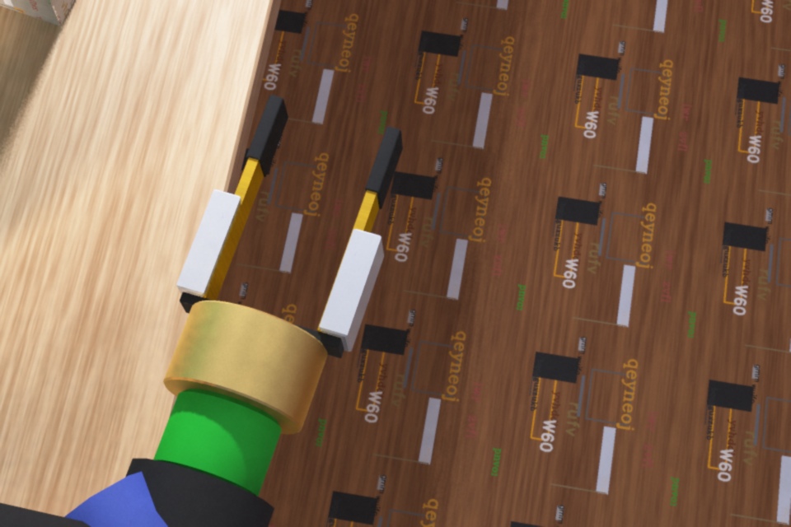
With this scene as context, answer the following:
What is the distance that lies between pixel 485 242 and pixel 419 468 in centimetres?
31.2

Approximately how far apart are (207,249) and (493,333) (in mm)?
1094

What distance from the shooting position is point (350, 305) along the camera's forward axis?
0.770 m

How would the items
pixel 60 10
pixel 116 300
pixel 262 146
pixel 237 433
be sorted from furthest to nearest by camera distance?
pixel 60 10
pixel 116 300
pixel 262 146
pixel 237 433

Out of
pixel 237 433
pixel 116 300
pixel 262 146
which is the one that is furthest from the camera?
pixel 116 300

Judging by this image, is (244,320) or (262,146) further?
(262,146)

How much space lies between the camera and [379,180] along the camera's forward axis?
797 millimetres

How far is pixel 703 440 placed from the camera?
179.7 centimetres

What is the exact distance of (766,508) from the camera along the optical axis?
176.4cm

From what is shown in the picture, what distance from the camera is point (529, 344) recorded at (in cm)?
184.5

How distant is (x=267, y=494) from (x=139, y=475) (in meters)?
1.066

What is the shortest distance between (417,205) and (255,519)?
1.210m

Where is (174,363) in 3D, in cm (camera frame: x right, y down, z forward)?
(-11.4, 5.2, 75.5)

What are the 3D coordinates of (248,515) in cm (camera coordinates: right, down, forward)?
(-7.3, 12.6, 72.6)

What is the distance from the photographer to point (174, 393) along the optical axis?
2.562 ft

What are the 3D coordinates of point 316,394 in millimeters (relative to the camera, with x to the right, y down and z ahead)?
(-98, 164, 1822)

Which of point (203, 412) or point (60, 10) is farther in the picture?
point (60, 10)

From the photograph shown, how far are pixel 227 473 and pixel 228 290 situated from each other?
115.4 cm

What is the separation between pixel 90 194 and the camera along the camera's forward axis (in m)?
0.905

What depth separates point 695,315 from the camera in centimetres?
185.8

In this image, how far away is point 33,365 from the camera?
86.4cm

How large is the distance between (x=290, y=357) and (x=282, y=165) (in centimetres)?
121.1

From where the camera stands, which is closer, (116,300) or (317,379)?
(317,379)
